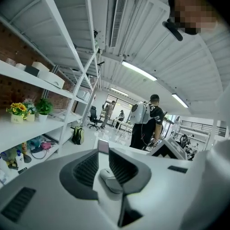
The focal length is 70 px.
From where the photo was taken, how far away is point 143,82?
3064mm

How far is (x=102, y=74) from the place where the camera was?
3.591 m

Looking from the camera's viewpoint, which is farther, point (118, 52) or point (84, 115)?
point (84, 115)

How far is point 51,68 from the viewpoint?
2.397ft

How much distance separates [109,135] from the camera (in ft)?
10.318

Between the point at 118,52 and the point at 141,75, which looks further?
the point at 141,75

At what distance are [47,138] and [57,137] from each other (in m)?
0.203

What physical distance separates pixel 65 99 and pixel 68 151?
1.452 meters

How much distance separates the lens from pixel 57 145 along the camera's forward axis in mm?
819

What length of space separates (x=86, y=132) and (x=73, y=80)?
1.830m

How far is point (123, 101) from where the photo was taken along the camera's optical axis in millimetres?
4872

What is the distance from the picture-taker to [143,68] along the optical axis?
2184mm

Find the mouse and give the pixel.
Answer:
[111, 180]

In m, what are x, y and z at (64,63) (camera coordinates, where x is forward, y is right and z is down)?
(0.669, -0.688, -0.753)

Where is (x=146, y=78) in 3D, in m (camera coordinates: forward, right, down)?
(2.652, 1.401, -1.584)

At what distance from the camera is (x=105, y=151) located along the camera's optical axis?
370mm

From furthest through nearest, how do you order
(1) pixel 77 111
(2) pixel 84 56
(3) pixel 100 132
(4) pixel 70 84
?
(3) pixel 100 132, (1) pixel 77 111, (4) pixel 70 84, (2) pixel 84 56

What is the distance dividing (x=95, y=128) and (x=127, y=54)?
339.0cm
